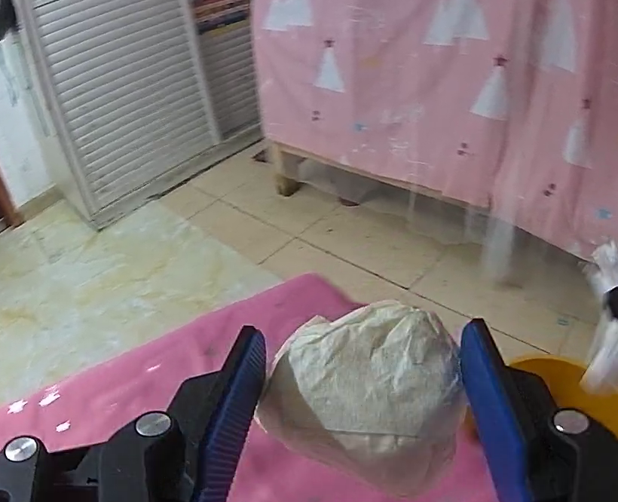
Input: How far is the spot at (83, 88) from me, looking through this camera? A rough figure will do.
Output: 1.7 meters.
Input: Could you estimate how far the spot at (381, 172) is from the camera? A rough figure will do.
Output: 1.5 meters.
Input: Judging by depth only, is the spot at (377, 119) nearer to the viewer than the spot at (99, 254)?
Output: Yes.
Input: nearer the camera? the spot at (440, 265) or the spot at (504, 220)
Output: The spot at (504, 220).
